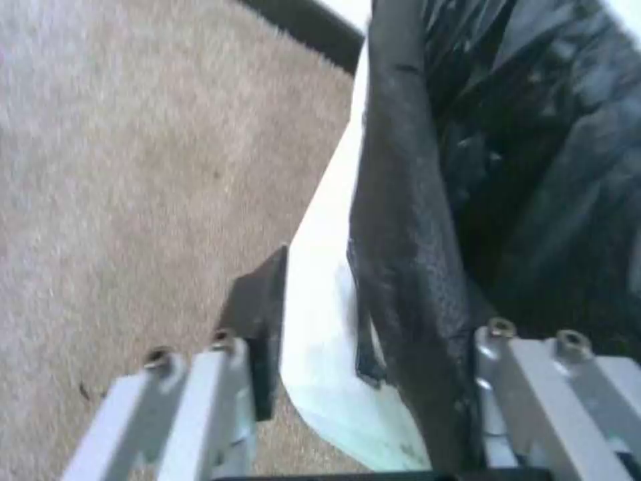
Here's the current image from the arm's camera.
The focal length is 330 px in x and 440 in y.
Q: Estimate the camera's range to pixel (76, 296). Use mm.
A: Estimated at 298 mm.
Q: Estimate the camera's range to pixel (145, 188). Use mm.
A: Estimated at 344 mm.
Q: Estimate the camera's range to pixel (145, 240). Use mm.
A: Estimated at 332 mm.
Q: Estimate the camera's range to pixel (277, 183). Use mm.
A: Estimated at 402 mm.
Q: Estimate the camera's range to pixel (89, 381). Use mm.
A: Estimated at 283 mm.
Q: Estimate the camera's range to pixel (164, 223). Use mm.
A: Estimated at 342 mm.
